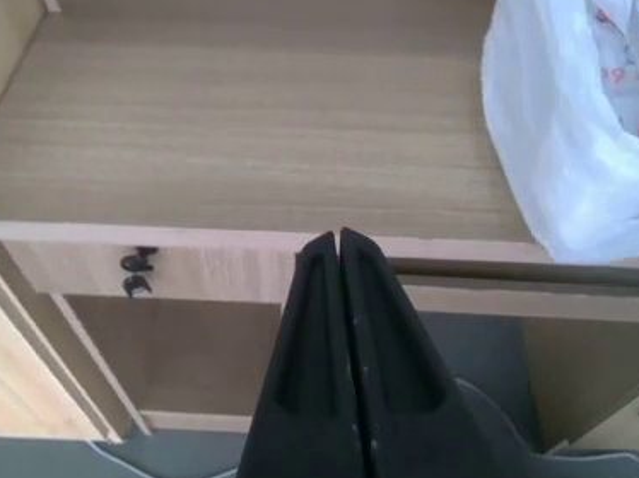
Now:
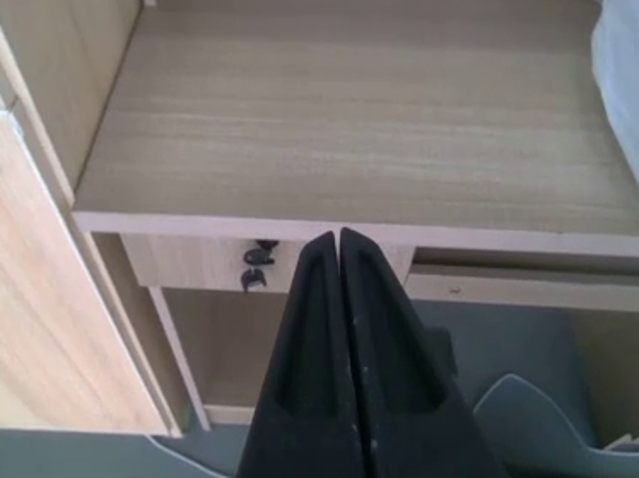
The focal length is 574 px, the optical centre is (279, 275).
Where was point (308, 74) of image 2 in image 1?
[200, 80]
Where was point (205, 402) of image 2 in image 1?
[141, 407]
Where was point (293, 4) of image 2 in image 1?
[197, 10]
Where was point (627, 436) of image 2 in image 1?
[565, 441]
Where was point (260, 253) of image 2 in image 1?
[137, 259]
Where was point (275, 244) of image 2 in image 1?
[155, 251]
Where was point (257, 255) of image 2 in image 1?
[134, 261]
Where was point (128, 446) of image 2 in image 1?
[70, 452]
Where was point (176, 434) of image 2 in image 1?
[116, 440]
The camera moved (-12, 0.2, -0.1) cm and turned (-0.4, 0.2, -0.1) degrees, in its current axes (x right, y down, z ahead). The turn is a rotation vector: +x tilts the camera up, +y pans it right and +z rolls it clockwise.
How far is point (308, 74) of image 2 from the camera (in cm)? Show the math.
Match in image 1: (200, 80)
Lens distortion: small
Without the rotation = (200, 80) rotated by (0.4, -0.2, 0.1) degrees = (198, 75)
Shift in x = 198 − 308 = -110 px
Pixels from centre = 198 − 279 = -81 px
Depth = (focal length × move right − pixels from centre × move ahead) ÷ shift = (574 × (-12) − (-81) × (-0.1)) ÷ (-110) = (-6888 − 8.1) ÷ (-110) = -6896.1 ÷ (-110) = 62.7 cm
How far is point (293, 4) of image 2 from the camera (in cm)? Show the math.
Match in image 1: (197, 10)
Lens distortion: small
Without the rotation = (197, 10) rotated by (0.4, -0.2, 0.1) degrees = (195, 5)
Shift in x = 195 − 293 = -98 px
Pixels from centre = 195 − 279 = -84 px
Depth = (focal length × move right − pixels from centre × move ahead) ÷ shift = (574 × (-12) − (-84) × (-0.1)) ÷ (-98) = (-6888 − 8.4) ÷ (-98) = -6896.4 ÷ (-98) = 70.4 cm
